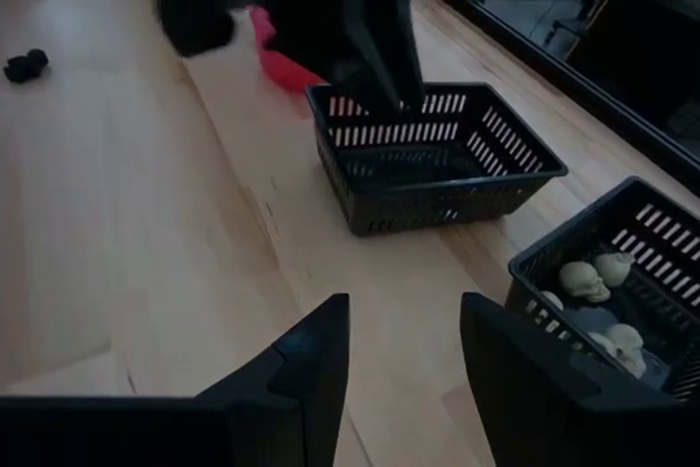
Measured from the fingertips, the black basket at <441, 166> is 24.7 centimeters away.
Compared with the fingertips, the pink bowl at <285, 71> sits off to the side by 7.9 centimeters to the left.
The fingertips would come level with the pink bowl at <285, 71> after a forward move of 29.8 centimeters.
